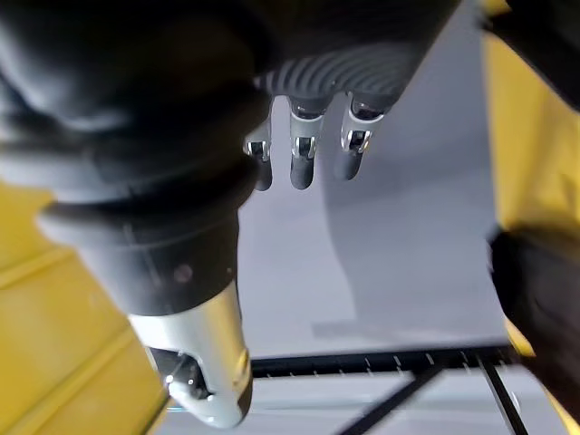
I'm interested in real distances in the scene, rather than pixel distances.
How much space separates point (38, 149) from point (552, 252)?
0.26 meters

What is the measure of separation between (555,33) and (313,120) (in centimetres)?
12.5

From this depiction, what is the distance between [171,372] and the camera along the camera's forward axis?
0.303ft

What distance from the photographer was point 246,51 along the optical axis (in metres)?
0.06

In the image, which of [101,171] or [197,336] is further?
[197,336]

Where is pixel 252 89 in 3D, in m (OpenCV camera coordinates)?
(-0.007, -0.031, 0.060)

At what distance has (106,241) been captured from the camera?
0.06 metres

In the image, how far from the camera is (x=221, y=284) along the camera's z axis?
8.4 centimetres

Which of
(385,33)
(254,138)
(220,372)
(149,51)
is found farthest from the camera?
(254,138)

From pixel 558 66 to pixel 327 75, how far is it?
13.5 centimetres

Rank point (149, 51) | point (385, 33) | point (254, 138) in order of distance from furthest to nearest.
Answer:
point (254, 138) → point (385, 33) → point (149, 51)

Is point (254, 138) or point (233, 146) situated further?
point (254, 138)

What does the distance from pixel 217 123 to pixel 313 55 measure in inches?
1.24

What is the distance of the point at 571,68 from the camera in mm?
122

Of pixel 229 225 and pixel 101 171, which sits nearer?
pixel 101 171

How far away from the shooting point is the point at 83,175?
52 mm

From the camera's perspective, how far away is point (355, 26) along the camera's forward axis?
2.47 inches

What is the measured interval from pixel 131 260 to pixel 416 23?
92 mm

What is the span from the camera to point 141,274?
0.226 feet

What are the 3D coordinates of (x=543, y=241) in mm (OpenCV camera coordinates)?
(181, 9, 189)

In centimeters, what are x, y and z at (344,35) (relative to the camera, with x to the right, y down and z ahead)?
(1.4, -4.5, 6.4)

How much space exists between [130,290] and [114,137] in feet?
0.14

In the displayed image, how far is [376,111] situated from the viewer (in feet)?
0.41
